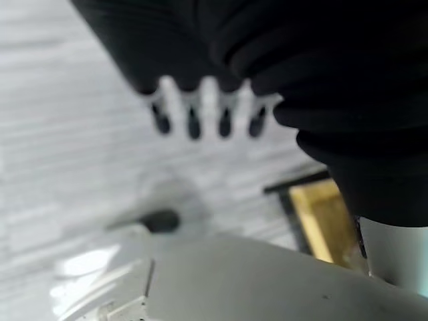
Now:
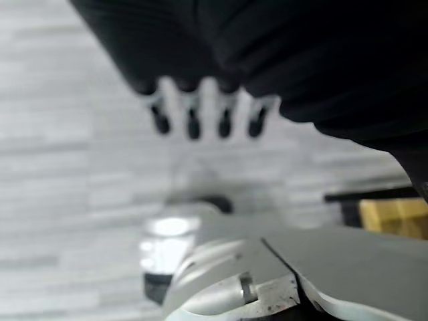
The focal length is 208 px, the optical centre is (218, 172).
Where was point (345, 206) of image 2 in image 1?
[281, 195]
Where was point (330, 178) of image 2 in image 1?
[265, 173]
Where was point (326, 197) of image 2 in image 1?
[265, 190]
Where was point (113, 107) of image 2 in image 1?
[25, 133]
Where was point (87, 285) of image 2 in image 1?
out of view
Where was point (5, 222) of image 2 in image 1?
out of view
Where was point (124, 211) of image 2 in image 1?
[56, 248]
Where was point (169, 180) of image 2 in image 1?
[106, 203]
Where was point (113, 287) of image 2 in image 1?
out of view
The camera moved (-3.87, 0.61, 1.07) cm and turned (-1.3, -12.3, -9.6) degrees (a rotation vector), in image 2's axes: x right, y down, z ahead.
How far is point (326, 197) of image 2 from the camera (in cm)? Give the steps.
In image 1: (265, 190)
Lens distortion: small
Corrected for the turn = (265, 190) rotated by (1.3, 12.3, 9.6) degrees = (311, 198)
Shift in x = 311 - 326 = -15 px
Pixels from centre = 311 - 218 = 93 px
Depth = (focal length × move right - pixels from centre × move ahead) / shift = (208 × (-3.87) - 93 × 1.07) / (-15) = (-804.96 - 99.51) / (-15) = -904.47 / (-15) = 60.3 cm
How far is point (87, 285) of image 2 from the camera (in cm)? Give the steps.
In image 1: out of view, so can't triangulate
Depth ≈ 50.8 cm
